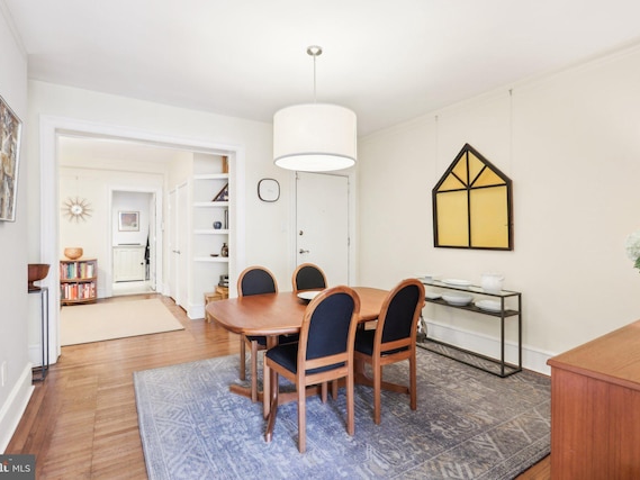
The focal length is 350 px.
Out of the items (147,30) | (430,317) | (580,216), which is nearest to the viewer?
(147,30)

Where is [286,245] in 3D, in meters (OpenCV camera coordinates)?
(-0.44, 0.07, 4.52)

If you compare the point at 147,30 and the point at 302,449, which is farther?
the point at 147,30

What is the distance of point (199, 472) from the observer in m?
1.73

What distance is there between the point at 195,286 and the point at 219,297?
0.49 metres

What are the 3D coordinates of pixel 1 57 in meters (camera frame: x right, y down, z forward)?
(-1.88, -1.08, 2.05)

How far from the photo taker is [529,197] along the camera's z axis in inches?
121

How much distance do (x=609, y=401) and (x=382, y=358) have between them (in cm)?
126

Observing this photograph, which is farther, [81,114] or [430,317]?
[430,317]

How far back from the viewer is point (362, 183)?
4.96 meters

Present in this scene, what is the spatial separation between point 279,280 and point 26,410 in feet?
8.79

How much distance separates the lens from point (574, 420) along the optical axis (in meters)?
1.15

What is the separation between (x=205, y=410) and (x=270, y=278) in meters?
1.21

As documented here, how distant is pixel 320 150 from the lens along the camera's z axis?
2297mm

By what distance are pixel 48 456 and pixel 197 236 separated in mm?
3335

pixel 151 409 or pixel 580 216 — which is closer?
pixel 151 409

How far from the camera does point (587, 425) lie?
1.13 metres

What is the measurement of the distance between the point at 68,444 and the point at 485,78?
13.0ft

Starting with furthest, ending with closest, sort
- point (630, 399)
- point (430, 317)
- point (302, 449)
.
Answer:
point (430, 317), point (302, 449), point (630, 399)

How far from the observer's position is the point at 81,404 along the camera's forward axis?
95.7 inches

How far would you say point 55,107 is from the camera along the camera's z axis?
318cm

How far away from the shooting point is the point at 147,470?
1.74m

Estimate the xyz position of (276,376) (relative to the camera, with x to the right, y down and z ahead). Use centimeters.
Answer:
(-28, 87, 224)
